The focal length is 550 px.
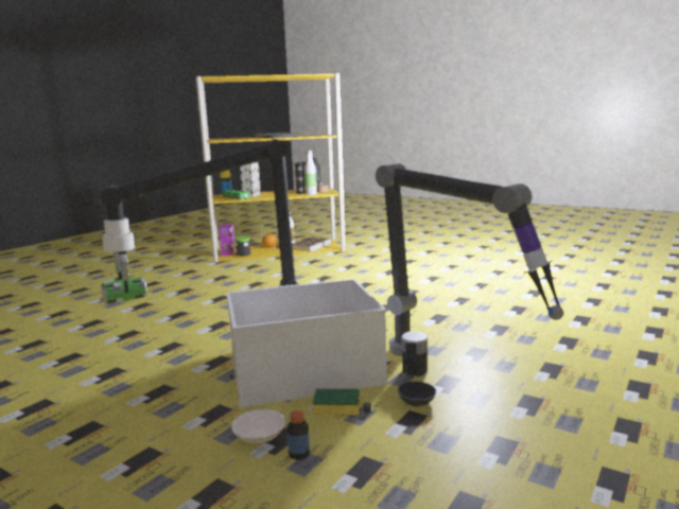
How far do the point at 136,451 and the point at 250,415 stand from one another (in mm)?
267

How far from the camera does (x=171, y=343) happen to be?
72.60 inches

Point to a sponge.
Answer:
[336, 401]

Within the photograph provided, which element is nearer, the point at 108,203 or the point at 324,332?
the point at 324,332

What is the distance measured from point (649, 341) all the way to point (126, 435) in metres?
1.54

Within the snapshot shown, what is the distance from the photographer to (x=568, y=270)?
8.171ft

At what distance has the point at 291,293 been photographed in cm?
168.6

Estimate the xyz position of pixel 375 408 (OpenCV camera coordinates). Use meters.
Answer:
(0.090, 0.391, 1.385)

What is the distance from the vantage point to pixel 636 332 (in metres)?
1.79

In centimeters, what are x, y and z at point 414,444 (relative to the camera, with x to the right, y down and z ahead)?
(16.8, 42.8, 122.8)

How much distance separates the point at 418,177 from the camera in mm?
1506

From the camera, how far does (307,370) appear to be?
1437mm

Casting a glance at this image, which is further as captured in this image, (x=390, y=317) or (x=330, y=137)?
(x=330, y=137)

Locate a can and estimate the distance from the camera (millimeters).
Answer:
[119, 293], 1638 millimeters

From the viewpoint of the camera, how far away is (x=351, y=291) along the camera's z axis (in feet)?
5.69

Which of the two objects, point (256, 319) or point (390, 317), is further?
point (390, 317)

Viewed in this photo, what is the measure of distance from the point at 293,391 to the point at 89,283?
1.56m

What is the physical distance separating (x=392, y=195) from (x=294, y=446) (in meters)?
0.76

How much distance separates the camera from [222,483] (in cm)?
112.3

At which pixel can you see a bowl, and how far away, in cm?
[258, 425], 131.6 cm

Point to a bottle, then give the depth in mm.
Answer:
[298,436], 1175 mm
